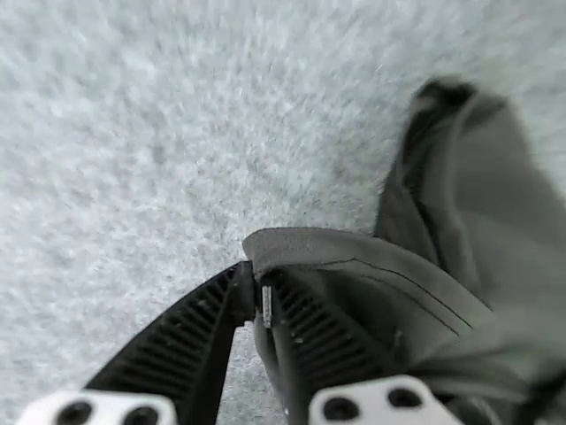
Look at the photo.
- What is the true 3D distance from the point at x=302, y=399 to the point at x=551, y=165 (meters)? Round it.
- 0.15 m
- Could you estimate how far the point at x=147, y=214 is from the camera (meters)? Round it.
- 0.17 m
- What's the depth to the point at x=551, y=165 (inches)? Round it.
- 6 in
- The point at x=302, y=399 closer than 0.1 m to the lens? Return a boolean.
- True
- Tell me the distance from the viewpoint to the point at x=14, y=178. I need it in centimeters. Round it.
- 16 cm
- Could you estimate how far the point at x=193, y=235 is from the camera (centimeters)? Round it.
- 18 cm
